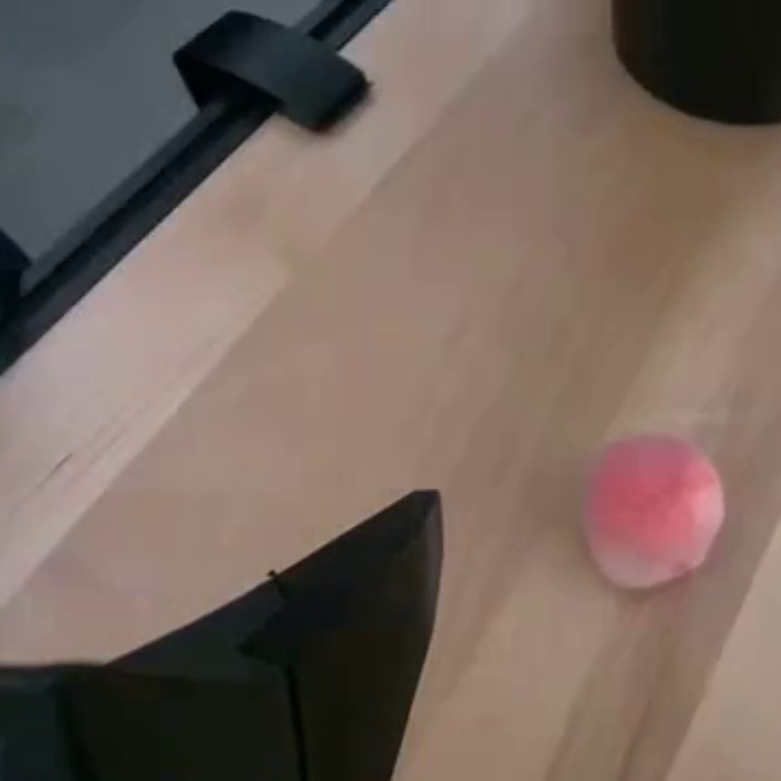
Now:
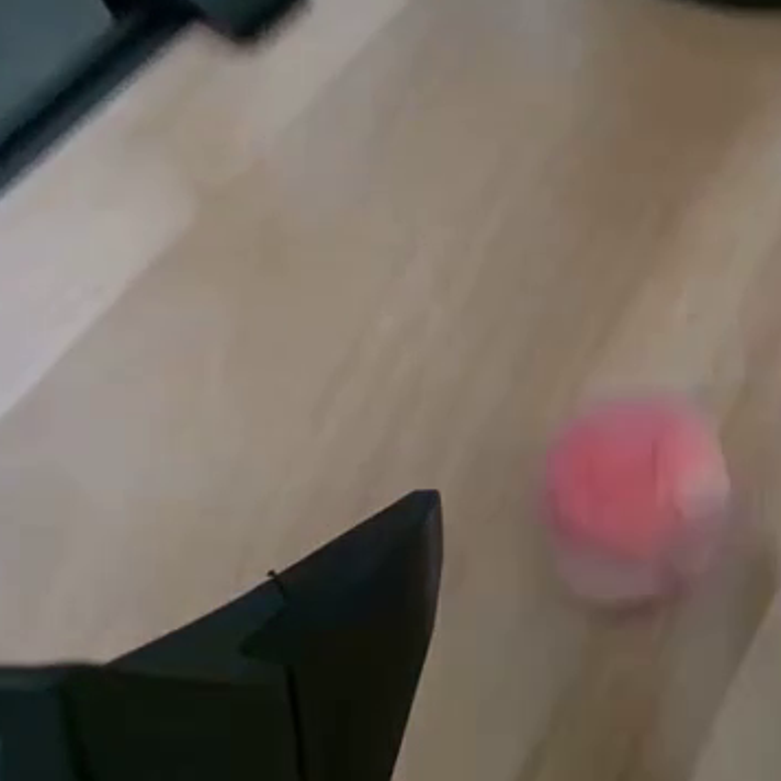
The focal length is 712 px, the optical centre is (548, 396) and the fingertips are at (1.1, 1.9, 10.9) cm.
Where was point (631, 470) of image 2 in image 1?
[649, 487]
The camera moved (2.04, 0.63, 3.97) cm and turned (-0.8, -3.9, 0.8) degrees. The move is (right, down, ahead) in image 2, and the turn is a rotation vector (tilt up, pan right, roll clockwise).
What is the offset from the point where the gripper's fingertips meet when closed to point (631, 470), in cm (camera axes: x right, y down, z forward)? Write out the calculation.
Match in image 1: (649, 487)
Lens distortion: small
With the camera's turn undone = (649, 487) rotated by (0.8, 3.9, -0.8) degrees = (700, 476)
Shift in x = 700 - 631 = 69 px
Pixels from centre = 700 - 548 = 152 px
Depth = (focal length * move right - pixels from centre * move ahead) / shift = (712 * 2.04 - 152 * 3.97) / 69 = (1452.48 - 603.44) / 69 = 849.04 / 69 = 12.3 cm
Right of the camera = (x - centre x) * depth / focal length = (631 - 548) * 12.3 / 712 = 1.4 cm
Down from the camera = (y - centre y) * depth / focal length = (470 - 396) * 12.3 / 712 = 1.3 cm
From the fingertips = (right, down, depth) - fingertips = (1.4, 1.3, 12.3) - (1.1, 1.9, 10.9) = (0.3, -0.6, 1.4) cm
Between the fingers? maybe
